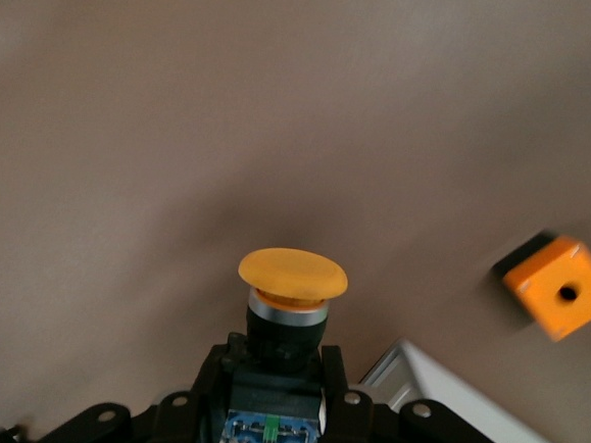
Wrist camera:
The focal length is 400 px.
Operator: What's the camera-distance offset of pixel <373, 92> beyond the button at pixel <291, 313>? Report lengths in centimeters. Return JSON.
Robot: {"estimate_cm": 29.5}
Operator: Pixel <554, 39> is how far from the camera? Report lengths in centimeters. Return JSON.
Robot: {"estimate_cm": 39.8}
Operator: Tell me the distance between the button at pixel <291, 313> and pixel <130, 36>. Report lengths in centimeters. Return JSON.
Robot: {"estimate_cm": 42.0}
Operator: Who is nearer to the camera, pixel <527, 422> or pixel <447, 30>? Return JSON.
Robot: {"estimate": "pixel <447, 30>"}
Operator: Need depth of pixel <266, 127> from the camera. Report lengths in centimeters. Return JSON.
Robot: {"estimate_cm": 44.0}
